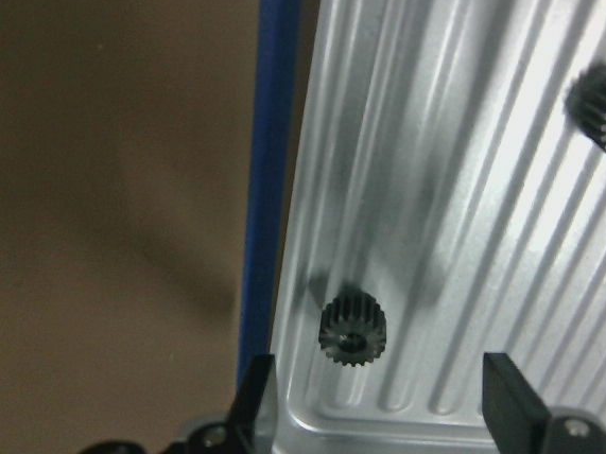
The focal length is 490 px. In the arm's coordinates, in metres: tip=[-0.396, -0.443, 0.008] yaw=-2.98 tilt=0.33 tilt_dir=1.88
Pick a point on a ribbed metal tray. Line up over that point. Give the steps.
Ribbed metal tray: pixel (451, 193)
Where the gripper would land: (372, 342)
Gap right in the image ≈ 0.023 m
Gap up in the image ≈ 0.059 m
Image right, in the arm's axes = (cos(yaw), sin(yaw)) = (cos(-2.98), sin(-2.98)) = (-0.987, -0.161)
Image up, in the arm's axes = (-sin(yaw), cos(yaw)) = (0.161, -0.987)
Move = gap right × image right + gap up × image up = 0.023 × (-0.987, -0.161) + 0.059 × (0.161, -0.987) = (-0.013, -0.062) m
Goal = tip + move = (-0.396, -0.443) + (-0.013, -0.062) = (-0.409, -0.505) m
Length of the move = √((-0.013)² + (-0.062)²) = 0.063 m
Lined up already (within 0.02 m)? 0.063 ≥ 0.02, so no
